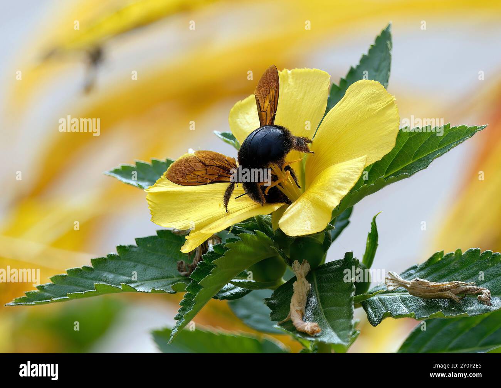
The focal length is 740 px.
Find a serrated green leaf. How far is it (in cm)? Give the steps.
Position in the image: (118, 272)
Edges: (7, 304), (186, 255)
Size in the image = sqrt((186 - 7)**2 + (304 - 255)**2) = 186 px
Actual size ~ 3.9 cm
Depth = focal length * actual size / size in the image = 740 * 3.9 / 186 = 15.5 cm
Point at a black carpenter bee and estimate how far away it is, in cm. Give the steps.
Position in the image: (248, 153)
Edges: (184, 185), (281, 126)
Size in the image = sqrt((281 - 184)**2 + (185 - 126)**2) = 114 px
Actual size ~ 2.3 cm
Depth = focal length * actual size / size in the image = 740 * 2.3 / 114 = 14.9 cm
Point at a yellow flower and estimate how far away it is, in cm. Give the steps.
Position in the image: (318, 173)
Edges: (160, 225), (394, 98)
Size in the image = sqrt((394 - 160)**2 + (225 - 98)**2) = 266 px
Actual size ~ 5.4 cm
Depth = focal length * actual size / size in the image = 740 * 5.4 / 266 = 15.0 cm
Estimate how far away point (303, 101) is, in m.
0.162
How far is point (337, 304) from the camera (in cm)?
13.8
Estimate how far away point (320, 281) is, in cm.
14.6
